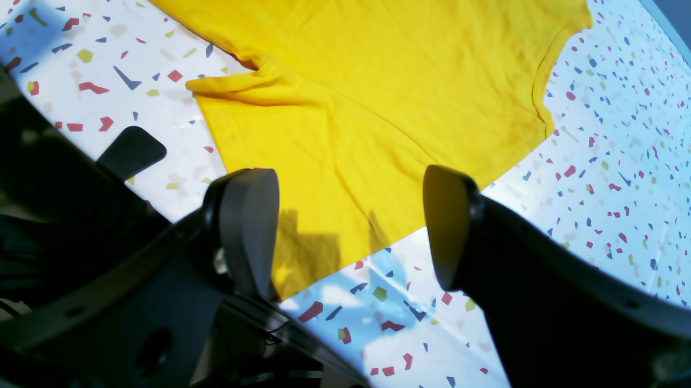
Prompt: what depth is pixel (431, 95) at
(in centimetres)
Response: Depth: 29.2 cm.

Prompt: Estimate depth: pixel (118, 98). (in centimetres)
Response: Roughly 22.4 cm from the viewpoint.

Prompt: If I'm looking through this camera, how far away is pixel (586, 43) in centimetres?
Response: Maybe 39.0 cm.

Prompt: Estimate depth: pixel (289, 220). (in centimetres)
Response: That's 22.9 cm.

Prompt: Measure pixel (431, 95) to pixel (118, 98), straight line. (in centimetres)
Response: The distance is about 26.7 cm.

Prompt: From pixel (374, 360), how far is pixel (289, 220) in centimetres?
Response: It's about 12.6 cm.

